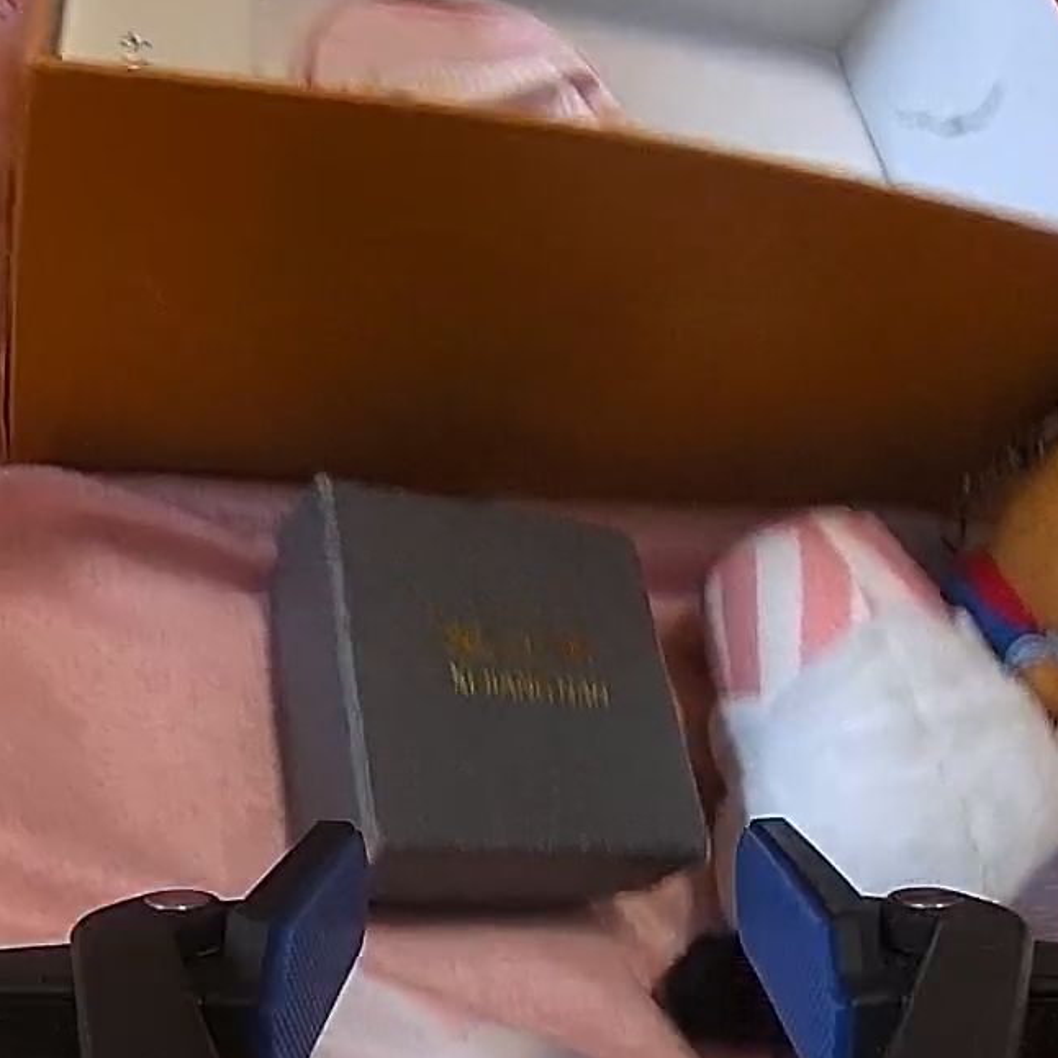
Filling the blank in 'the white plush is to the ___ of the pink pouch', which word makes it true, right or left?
Right

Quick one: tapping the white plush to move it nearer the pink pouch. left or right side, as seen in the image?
Right

